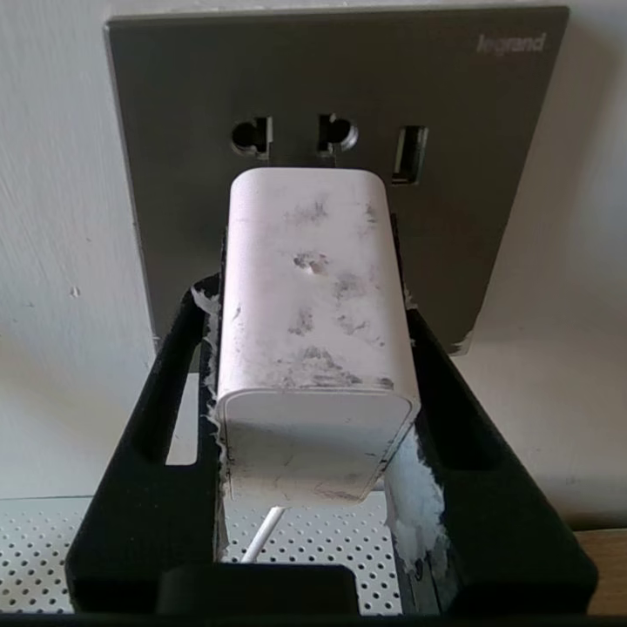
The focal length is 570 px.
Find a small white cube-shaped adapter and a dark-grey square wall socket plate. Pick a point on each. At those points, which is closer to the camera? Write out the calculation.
Small white cube-shaped adapter: pixel (317, 407), depth ≈ 8.7 cm
Dark-grey square wall socket plate: pixel (441, 70), depth ≈ 10.9 cm
Depths: 8.7 < 10.9
Answer: small white cube-shaped adapter
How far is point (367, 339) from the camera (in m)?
0.088
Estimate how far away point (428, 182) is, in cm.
12.3
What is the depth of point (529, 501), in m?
0.076
